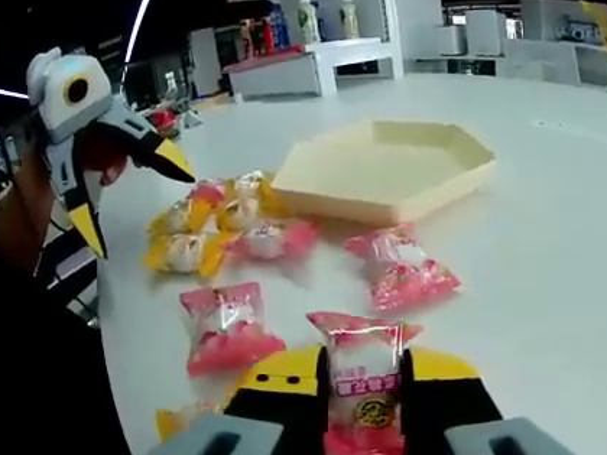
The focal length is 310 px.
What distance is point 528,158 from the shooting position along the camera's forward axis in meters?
0.265

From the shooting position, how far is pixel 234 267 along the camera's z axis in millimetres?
226

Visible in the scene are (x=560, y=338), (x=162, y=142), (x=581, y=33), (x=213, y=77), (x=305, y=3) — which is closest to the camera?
(x=560, y=338)

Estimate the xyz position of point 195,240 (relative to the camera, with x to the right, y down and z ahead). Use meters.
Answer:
(-0.086, 0.011, 0.233)

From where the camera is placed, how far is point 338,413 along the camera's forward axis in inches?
3.52

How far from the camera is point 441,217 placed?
0.218m

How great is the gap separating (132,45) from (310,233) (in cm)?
593.0

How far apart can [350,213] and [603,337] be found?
18.4 cm

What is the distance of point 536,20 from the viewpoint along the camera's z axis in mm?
3140

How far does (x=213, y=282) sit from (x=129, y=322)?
0.076m

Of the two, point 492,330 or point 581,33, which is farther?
point 581,33

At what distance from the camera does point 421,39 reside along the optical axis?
2.351m

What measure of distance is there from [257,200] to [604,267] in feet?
0.945

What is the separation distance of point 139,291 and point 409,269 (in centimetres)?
21.0

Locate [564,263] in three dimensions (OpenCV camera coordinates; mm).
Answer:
(161, 28, 140)

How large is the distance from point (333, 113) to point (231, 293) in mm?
528

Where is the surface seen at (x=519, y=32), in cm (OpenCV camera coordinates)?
(359.4, -340.2, 347.9)

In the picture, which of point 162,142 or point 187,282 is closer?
point 187,282

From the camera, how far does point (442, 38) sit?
197.5 cm

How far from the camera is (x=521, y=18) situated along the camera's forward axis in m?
3.313

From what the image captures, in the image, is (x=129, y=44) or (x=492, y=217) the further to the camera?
(x=129, y=44)

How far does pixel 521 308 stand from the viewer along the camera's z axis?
0.423 ft

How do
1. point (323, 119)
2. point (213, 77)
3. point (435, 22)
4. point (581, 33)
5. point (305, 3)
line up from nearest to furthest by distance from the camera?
point (323, 119) → point (305, 3) → point (435, 22) → point (581, 33) → point (213, 77)
